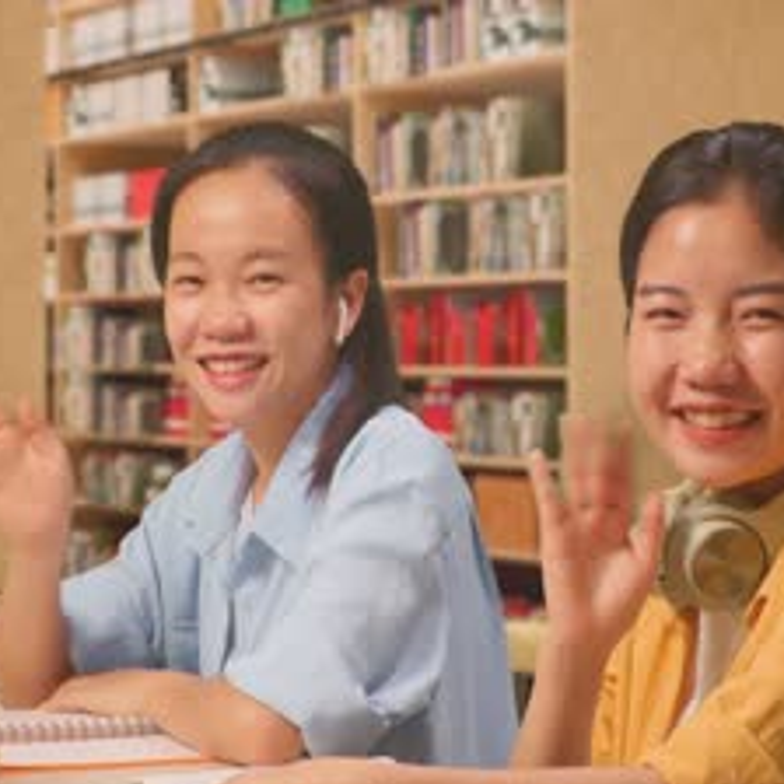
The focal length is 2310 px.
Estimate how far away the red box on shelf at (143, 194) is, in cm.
982.4
